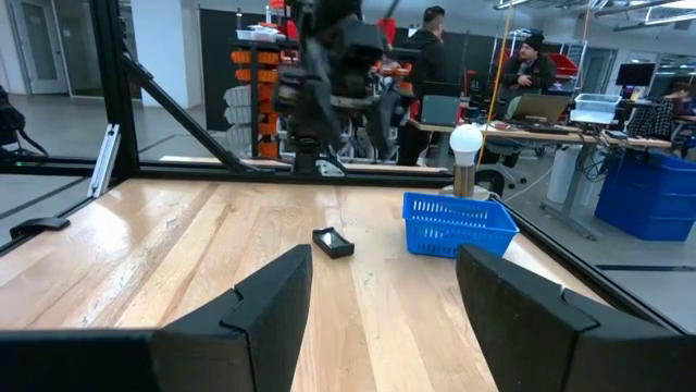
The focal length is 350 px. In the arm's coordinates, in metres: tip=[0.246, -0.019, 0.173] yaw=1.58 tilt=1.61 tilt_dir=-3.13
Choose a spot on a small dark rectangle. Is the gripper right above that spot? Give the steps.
Small dark rectangle: at (334, 243)
Going straight down, the gripper lands: below the image
Offset right in the image ≈ -0.020 m
Offset up in the image ≈ 0.338 m
Image right, in the arm's axes = (cos(yaw), sin(yaw)) = (cos(1.58), sin(1.58)) = (-0.009, 1.000)
Image up, in the arm's axes = (-sin(yaw), cos(yaw)) = (-1.000, -0.009)
Move = offset right × image right + offset up × image up = -0.020 × (-0.009, 1.000) + 0.338 × (-1.000, -0.009) = (-0.338, -0.023) m
Goal = tip + move = (0.246, -0.019) + (-0.338, -0.023) = (-0.092, -0.042) m
Distance to move = √((-0.338)² + (-0.023)²) = 0.339 m
Lined up (within 0.02 m)? 0.339 ≥ 0.02, so no
